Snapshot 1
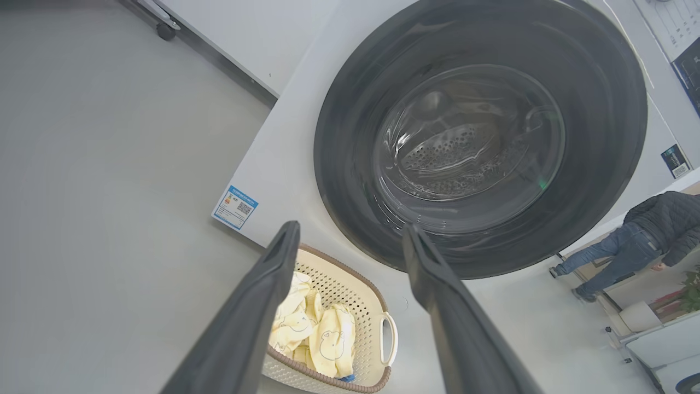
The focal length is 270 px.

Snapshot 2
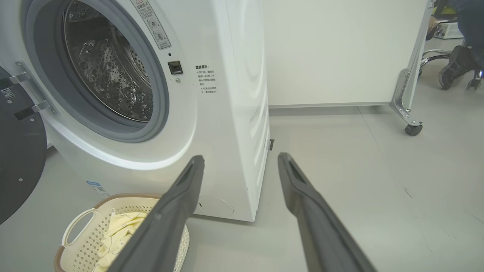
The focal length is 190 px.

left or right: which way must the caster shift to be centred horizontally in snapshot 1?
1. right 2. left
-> 1. right
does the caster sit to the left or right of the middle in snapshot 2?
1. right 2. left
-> 1. right
